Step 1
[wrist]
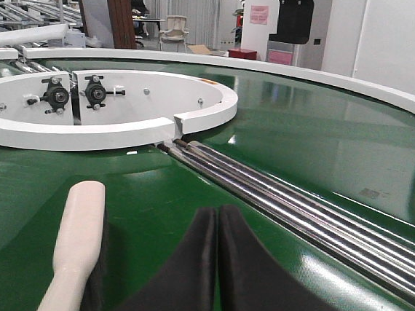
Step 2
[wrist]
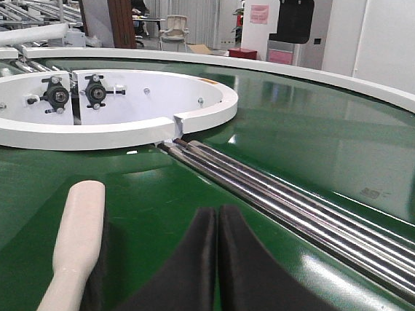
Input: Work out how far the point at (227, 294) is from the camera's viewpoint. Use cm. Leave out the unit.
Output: 9.3
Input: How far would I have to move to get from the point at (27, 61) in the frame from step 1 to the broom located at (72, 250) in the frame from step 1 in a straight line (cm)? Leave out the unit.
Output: 136.9
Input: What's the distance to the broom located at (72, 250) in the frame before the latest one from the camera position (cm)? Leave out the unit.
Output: 29.6
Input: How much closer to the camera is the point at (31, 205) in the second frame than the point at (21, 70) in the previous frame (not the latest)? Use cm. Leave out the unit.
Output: 81.6
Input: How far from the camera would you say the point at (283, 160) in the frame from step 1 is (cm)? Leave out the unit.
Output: 64.9
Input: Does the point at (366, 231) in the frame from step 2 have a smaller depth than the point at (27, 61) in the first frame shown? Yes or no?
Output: Yes
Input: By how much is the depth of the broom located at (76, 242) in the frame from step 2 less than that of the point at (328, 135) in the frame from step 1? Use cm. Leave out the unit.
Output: 48.6
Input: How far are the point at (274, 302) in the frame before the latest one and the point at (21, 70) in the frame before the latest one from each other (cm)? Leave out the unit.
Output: 142.0
